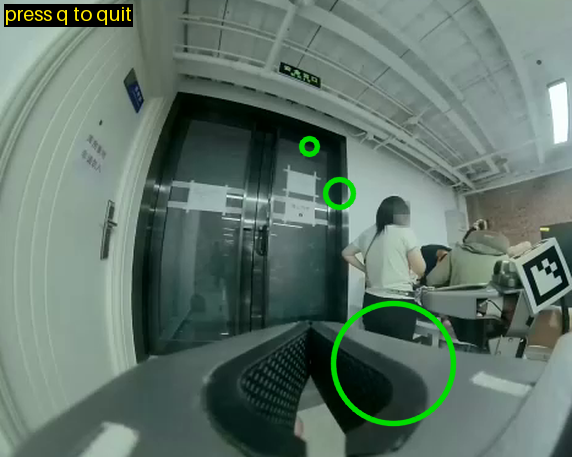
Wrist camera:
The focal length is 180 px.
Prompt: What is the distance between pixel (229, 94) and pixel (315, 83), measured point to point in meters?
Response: 0.91

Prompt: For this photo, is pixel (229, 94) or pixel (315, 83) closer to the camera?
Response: pixel (315, 83)

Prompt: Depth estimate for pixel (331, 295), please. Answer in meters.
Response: 1.74

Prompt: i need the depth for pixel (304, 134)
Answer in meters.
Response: 1.86

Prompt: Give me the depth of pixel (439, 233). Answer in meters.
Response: 2.31

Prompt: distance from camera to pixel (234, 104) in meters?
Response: 1.56

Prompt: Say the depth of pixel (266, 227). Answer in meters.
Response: 1.60

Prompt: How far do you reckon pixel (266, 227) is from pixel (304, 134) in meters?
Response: 1.10

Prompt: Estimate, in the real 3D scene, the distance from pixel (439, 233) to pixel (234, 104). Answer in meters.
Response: 3.22

